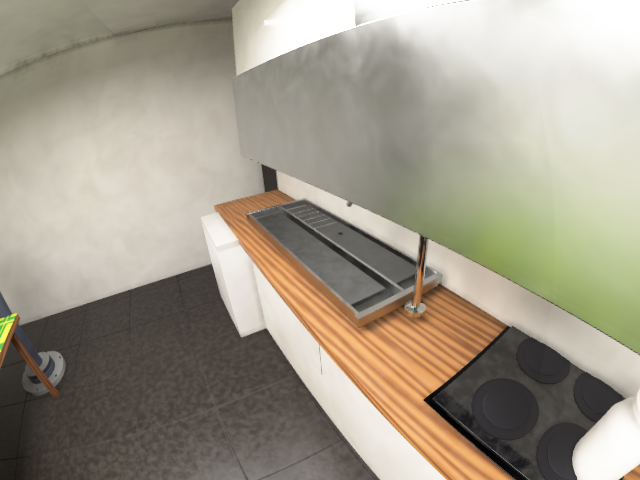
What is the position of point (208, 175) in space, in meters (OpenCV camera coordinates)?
(-1.200, -0.694, 3.011)

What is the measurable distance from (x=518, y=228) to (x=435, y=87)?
0.109 meters

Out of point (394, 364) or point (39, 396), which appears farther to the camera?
point (39, 396)

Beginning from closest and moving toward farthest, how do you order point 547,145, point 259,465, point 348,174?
point 547,145 < point 348,174 < point 259,465

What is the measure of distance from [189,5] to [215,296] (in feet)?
8.963

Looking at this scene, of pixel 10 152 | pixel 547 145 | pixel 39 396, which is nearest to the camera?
pixel 547 145

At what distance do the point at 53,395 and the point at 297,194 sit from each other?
9.086 feet

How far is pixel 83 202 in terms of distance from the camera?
2.366m

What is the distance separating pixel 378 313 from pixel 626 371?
102.0cm

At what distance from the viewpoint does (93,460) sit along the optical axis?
1155 millimetres

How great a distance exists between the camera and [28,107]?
1.686m

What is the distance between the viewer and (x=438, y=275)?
4.286 ft

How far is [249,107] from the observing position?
0.510m

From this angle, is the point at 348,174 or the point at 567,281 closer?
the point at 567,281

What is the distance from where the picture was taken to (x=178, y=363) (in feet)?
6.642

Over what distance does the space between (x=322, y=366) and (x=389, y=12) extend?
4.770 feet

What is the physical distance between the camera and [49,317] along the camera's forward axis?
2.410m

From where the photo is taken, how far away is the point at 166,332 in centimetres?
234.0

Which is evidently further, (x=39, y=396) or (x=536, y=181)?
(x=39, y=396)

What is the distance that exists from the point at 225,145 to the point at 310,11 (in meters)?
2.178

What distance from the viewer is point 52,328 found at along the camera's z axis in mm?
2254

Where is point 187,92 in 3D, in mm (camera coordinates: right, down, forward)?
(-1337, -1488, 2555)

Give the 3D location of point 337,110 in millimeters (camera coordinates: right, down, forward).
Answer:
(18, -132, 285)
